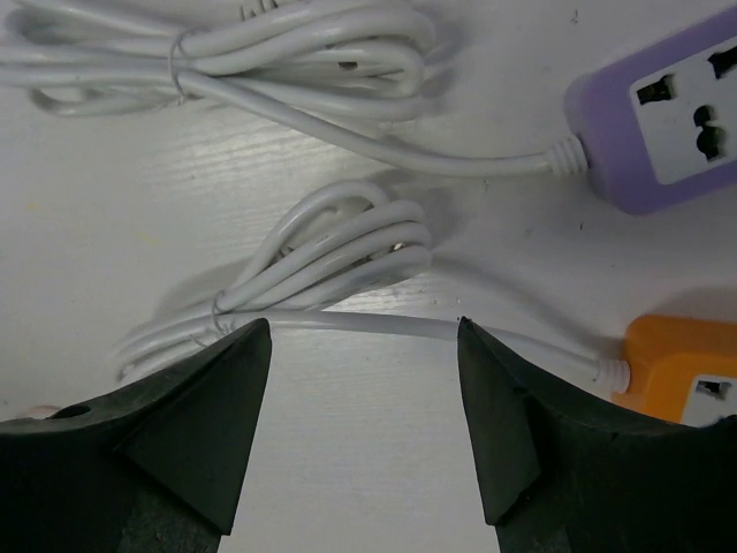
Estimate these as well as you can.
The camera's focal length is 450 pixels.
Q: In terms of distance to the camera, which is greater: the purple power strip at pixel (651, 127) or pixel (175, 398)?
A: the purple power strip at pixel (651, 127)
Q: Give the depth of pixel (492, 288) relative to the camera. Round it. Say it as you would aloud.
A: twenty centimetres
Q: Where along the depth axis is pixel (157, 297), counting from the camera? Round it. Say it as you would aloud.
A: twenty-five centimetres
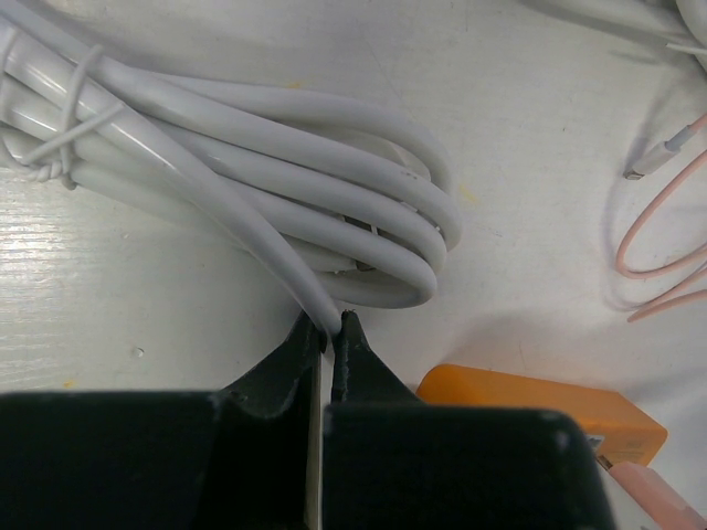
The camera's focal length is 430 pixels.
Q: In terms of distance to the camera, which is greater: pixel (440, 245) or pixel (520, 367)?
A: pixel (520, 367)
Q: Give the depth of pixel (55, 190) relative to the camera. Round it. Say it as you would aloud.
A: eleven centimetres
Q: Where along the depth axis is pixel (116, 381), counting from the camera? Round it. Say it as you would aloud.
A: fourteen centimetres
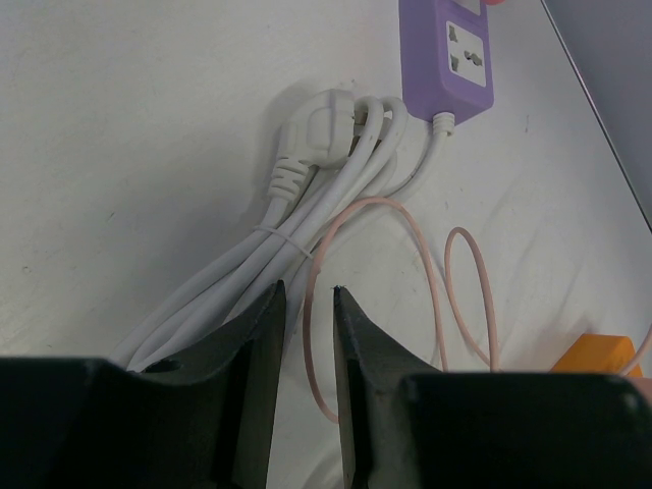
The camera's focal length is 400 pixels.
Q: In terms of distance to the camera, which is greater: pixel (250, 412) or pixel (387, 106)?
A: pixel (387, 106)
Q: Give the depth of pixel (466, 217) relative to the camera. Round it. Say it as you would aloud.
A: twenty-six centimetres
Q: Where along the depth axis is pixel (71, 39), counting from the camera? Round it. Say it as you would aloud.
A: fifteen centimetres
